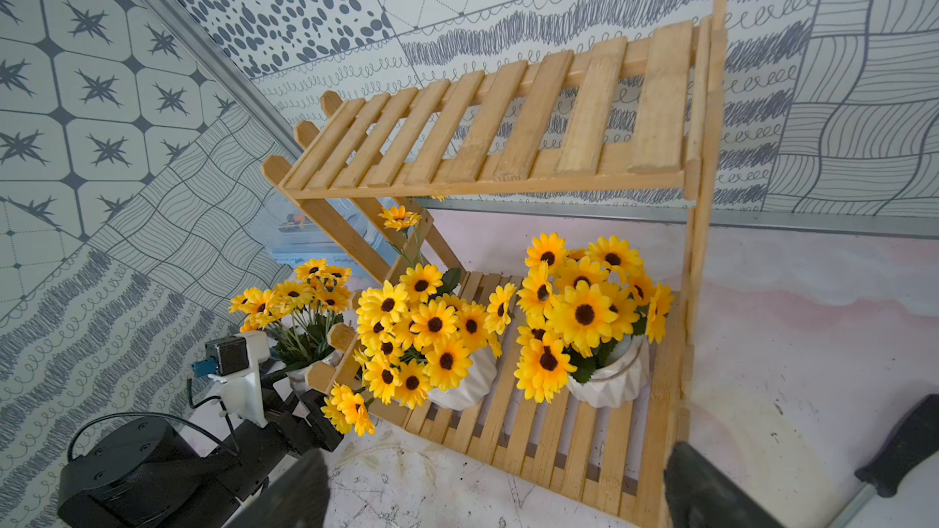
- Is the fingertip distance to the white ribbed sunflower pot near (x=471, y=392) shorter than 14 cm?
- no
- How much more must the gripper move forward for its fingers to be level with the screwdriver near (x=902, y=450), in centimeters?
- The screwdriver near (x=902, y=450): 11.1 cm.
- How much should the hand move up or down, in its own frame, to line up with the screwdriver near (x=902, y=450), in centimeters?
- The TCP, moving up or down in the gripper's own frame to center on the screwdriver near (x=902, y=450), needs to go 13.6 cm down.
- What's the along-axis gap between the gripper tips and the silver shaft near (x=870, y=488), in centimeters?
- Something like 10.0 cm.
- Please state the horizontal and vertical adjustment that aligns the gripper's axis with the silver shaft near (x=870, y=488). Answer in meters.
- The sideways and vertical offset from the gripper's axis to the silver shaft near (x=870, y=488) is 0.277 m to the right and 0.161 m down.
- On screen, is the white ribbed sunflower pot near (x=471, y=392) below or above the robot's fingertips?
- The white ribbed sunflower pot near (x=471, y=392) appears above the robot's fingertips in the frame.
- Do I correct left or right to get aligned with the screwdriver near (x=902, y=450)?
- Right.
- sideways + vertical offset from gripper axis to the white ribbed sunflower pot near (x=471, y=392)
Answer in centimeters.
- To center the white ribbed sunflower pot near (x=471, y=392) on the tool axis, the gripper moves 2.4 cm to the left and 18.4 cm down.
